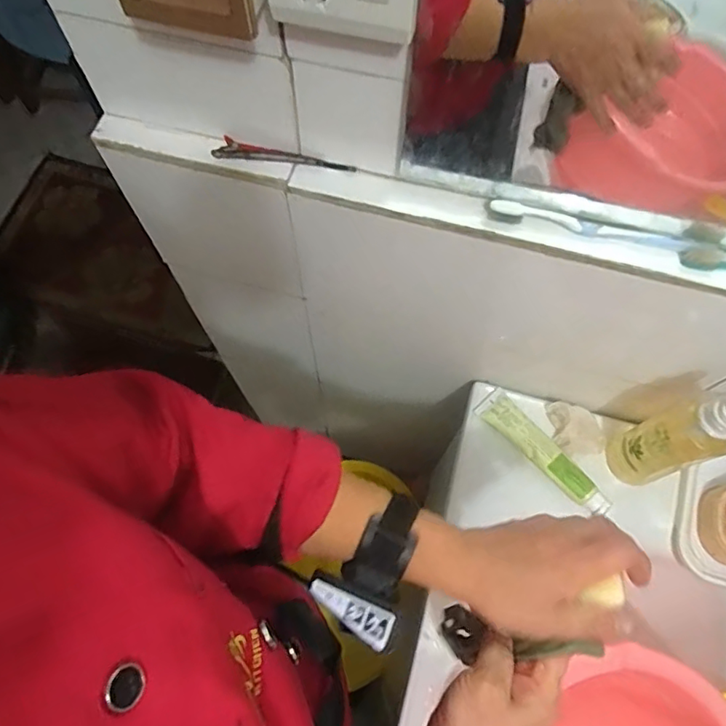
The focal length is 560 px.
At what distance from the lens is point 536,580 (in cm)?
36.4

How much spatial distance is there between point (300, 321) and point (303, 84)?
16.10 inches

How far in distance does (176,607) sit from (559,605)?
0.802 ft

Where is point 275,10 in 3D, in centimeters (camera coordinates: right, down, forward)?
(-5.2, -21.1, 33.4)

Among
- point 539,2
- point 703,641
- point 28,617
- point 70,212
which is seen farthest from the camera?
point 70,212

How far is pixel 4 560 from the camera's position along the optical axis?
0.207 meters

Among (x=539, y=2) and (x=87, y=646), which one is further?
(x=539, y=2)

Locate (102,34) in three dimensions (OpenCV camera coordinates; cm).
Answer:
(-19.7, -24.8, 42.2)

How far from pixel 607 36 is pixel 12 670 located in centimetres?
70.0

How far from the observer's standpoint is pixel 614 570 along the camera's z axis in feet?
1.231

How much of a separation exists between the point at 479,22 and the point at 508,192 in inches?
9.70

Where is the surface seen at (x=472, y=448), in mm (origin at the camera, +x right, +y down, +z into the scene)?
(137, 107, 698)

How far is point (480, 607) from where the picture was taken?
365mm

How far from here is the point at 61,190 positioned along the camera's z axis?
1.728m

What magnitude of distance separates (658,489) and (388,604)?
18.07 inches

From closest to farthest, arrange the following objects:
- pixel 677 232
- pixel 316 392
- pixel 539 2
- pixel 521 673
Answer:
pixel 521 673 < pixel 677 232 < pixel 539 2 < pixel 316 392

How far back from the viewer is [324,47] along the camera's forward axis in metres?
0.375

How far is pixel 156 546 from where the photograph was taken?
25.8cm

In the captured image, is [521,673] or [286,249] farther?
[286,249]

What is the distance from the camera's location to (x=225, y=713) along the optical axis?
247 mm

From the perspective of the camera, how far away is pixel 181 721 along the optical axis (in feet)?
0.754

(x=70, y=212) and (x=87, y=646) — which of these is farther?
(x=70, y=212)

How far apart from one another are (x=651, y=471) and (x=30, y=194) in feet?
6.014
